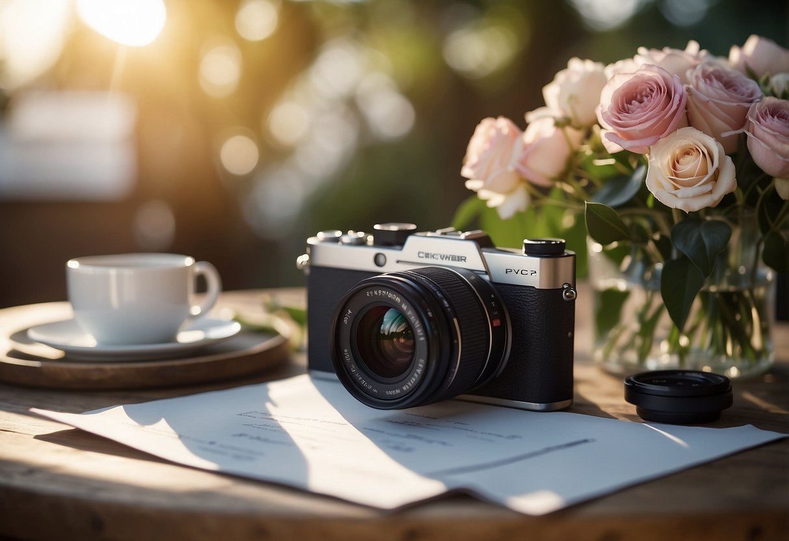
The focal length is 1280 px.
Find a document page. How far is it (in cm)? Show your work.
Position in the image: (406, 447)
Endpoints: (41, 413), (782, 435)
Size in pixels = sqrt((782 - 41)^2 + (435 - 413)^2) = 741 px
Actual size ≈ 35.0 cm
Depth = focal length * actual size / size in pixels = 1280 * 35.0 / 741 = 60.5 cm
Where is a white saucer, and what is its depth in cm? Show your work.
Position in the image: (134, 352)
Endpoints: (28, 337), (240, 329)
Size in pixels = sqrt((240 - 28)^2 + (337 - 329)^2) = 212 px
Actual size ≈ 12.7 cm
Depth = focal length * actual size / size in pixels = 1280 * 12.7 / 212 = 76.7 cm
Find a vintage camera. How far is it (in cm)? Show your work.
Position in the image: (441, 318)
Endpoints: (308, 299), (571, 334)
Size in pixels = sqrt((571 - 308)^2 + (334 - 299)^2) = 265 px
Actual size ≈ 13.9 cm
Depth = focal length * actual size / size in pixels = 1280 * 13.9 / 265 = 67.1 cm
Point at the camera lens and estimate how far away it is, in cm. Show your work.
Position in the image: (419, 336)
Endpoints: (332, 353), (508, 320)
Size in pixels = sqrt((508 - 332)^2 + (353 - 320)^2) = 179 px
Actual size ≈ 9.2 cm
Depth = focal length * actual size / size in pixels = 1280 * 9.2 / 179 = 65.8 cm
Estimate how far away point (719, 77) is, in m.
0.68
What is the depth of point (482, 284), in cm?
67.1
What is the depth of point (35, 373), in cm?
72.0
